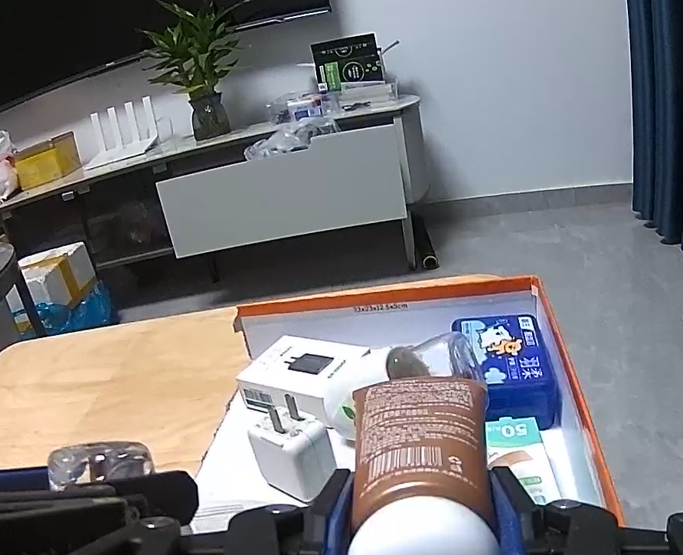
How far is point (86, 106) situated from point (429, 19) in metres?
1.127

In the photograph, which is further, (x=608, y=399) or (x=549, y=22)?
(x=549, y=22)

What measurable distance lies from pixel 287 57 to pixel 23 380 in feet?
4.597

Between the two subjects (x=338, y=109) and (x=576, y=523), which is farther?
(x=338, y=109)

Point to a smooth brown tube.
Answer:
[420,452]

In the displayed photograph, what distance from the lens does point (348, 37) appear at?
5.093 ft

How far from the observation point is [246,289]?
1.614m

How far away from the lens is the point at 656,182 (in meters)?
1.450

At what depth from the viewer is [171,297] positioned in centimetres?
169.3

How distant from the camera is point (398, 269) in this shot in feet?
5.096

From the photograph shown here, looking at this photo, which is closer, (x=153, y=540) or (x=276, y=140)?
(x=153, y=540)

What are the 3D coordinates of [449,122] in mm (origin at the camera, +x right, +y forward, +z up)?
(325, 1728, 491)

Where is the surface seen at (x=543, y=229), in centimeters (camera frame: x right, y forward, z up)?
(60.1, 164.4, 15.3)

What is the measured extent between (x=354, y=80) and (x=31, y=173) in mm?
1043

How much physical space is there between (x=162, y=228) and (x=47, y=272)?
0.370 meters

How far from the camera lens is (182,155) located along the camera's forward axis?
1.448 metres

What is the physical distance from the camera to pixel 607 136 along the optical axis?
1668 mm

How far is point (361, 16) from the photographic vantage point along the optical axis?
1.607m
